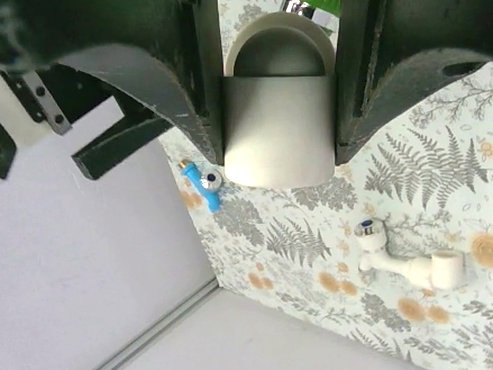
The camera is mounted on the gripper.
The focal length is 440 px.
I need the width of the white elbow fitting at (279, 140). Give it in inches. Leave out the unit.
1.2
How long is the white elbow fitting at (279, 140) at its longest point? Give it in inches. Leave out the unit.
1.9
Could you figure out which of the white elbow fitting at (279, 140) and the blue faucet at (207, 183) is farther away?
blue faucet
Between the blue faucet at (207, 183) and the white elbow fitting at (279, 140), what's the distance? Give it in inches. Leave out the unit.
25.7
